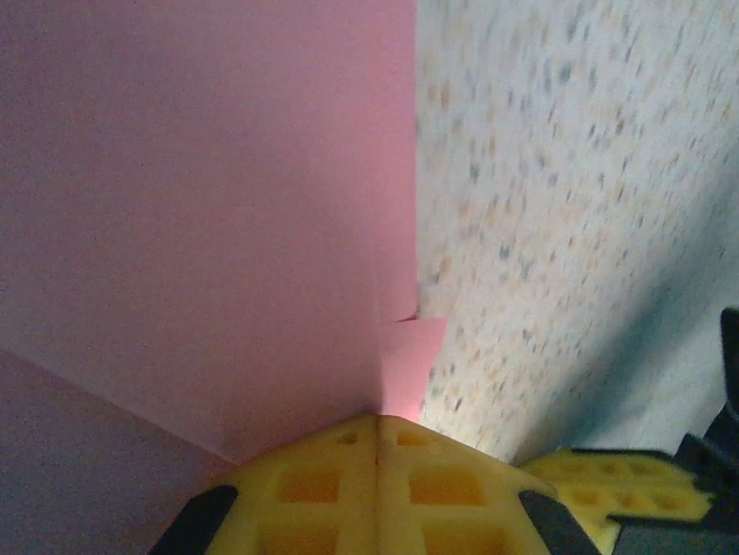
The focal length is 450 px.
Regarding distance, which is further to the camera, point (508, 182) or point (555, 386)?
point (555, 386)

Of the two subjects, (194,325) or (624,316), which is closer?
(194,325)

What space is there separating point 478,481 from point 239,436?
3.8cm

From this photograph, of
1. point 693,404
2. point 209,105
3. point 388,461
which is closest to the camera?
point 209,105

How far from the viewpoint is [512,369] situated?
12.3cm

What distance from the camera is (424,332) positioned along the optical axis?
9.0 cm

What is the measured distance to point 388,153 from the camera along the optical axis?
0.213 feet

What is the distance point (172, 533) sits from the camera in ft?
0.18

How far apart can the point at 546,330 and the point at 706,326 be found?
0.20m

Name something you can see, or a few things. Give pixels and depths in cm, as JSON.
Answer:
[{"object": "paper", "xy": [208, 208], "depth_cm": 5.3}]

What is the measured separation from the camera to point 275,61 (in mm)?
50

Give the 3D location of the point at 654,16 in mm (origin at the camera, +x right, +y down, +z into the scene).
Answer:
(58, -53, 90)

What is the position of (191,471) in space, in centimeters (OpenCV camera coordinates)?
(-2.7, 2.9, 6.8)

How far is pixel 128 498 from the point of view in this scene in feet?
0.21

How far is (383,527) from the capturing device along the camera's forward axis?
5.6cm

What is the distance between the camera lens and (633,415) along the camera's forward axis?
0.24 metres

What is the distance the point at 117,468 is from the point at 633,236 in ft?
0.46

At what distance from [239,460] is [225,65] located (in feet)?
0.19
